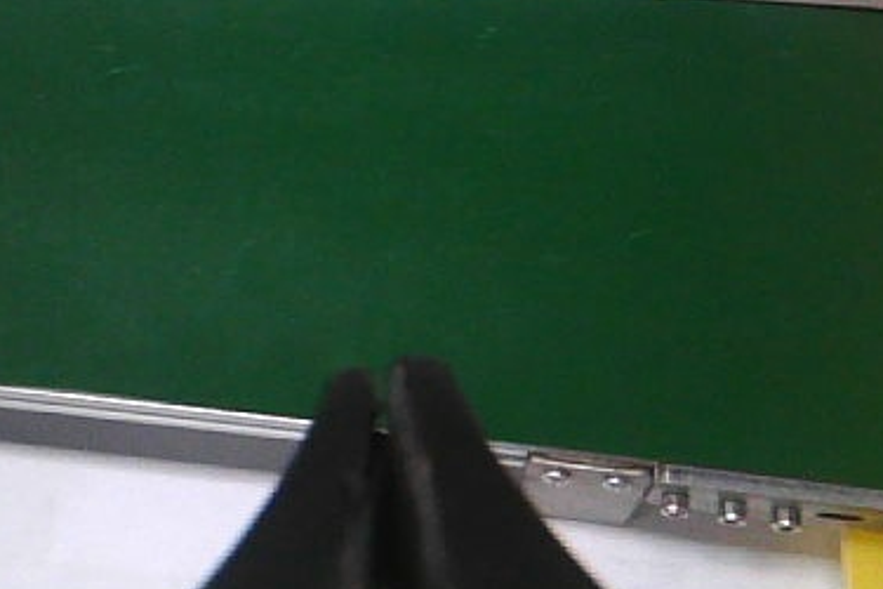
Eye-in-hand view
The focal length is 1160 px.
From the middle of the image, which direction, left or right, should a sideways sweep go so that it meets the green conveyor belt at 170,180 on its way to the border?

left

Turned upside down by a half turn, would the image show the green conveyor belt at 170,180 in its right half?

yes

